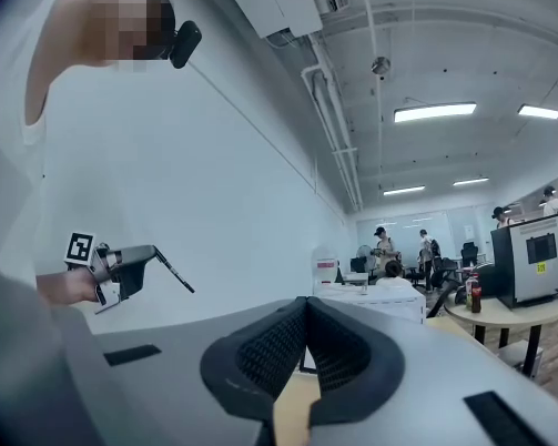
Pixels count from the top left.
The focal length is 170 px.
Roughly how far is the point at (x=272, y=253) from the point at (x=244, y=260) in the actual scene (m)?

0.3 metres

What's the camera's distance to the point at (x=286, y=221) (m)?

1.5 metres

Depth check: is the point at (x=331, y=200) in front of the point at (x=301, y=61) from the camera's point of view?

nope

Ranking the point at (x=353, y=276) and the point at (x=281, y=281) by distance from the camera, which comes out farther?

the point at (x=353, y=276)

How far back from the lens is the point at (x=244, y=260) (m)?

1.0 metres

